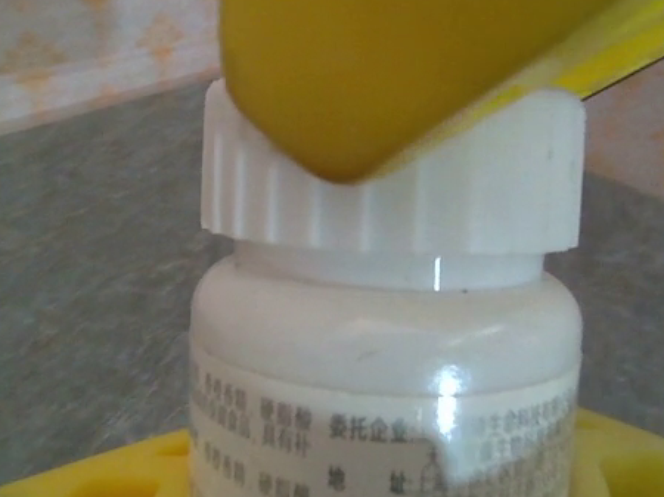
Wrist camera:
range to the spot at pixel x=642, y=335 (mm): 359
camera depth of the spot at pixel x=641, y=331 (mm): 363
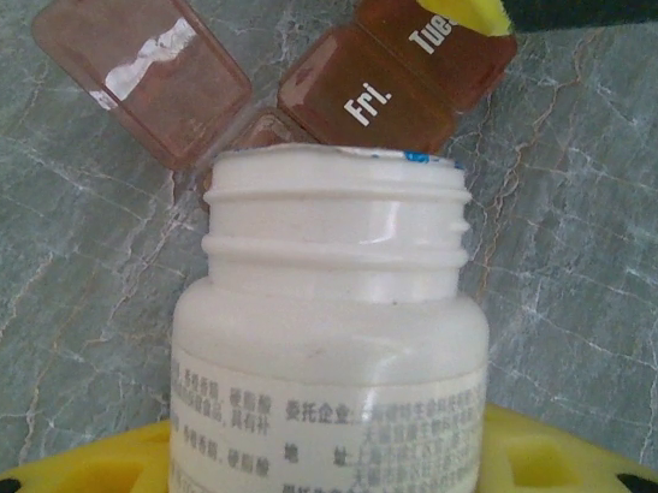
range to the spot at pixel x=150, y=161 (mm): 123
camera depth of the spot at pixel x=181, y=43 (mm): 97
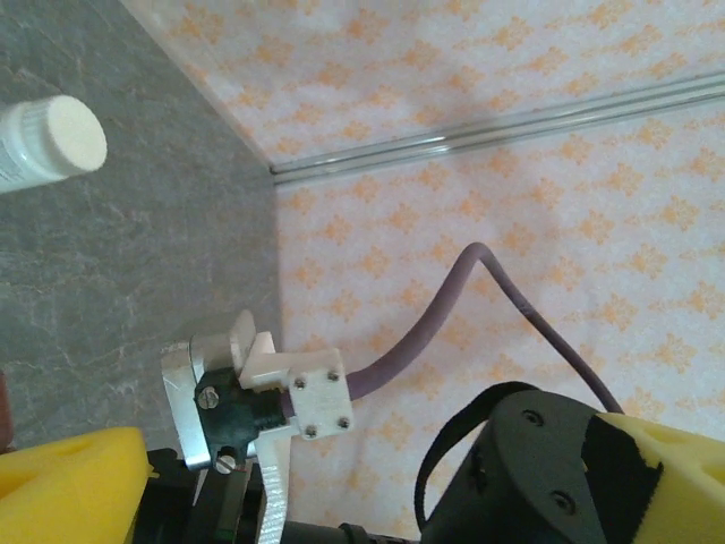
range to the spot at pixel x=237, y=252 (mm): 608
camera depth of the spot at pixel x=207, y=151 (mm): 571
